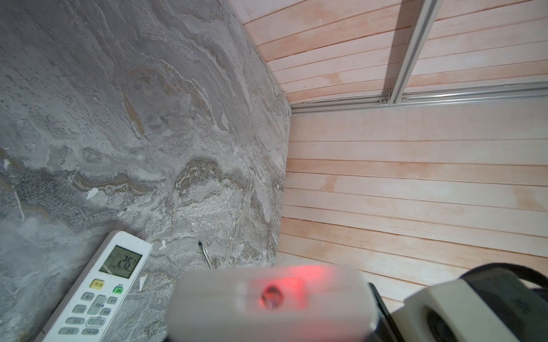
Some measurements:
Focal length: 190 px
What's the camera-distance offset of the spot at column 285, row 60 beyond the spot at column 175, row 32? 30.3 cm
How far away from the viewer does the spot at column 262, row 88 sit? 55.1 cm
which one is more distant the spot at column 181, row 183 or the spot at column 334, row 144 the spot at column 334, row 144
Camera-to-spot at column 179, row 77 range? 29.8 cm
